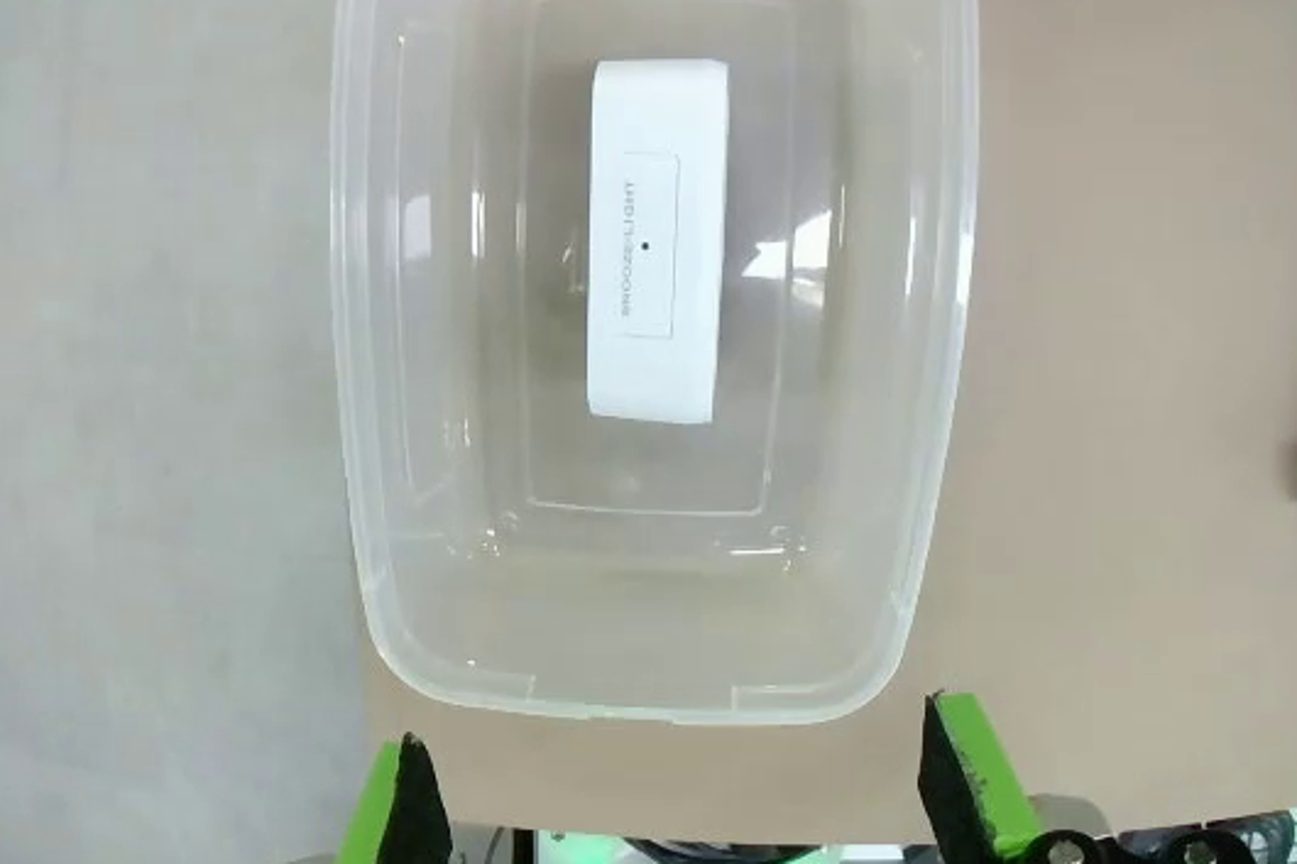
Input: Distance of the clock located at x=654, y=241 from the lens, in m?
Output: It's about 0.307m away.
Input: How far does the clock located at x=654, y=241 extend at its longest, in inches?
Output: Estimated 5.3in.
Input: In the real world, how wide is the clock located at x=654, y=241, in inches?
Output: I'd put it at 1.9in.
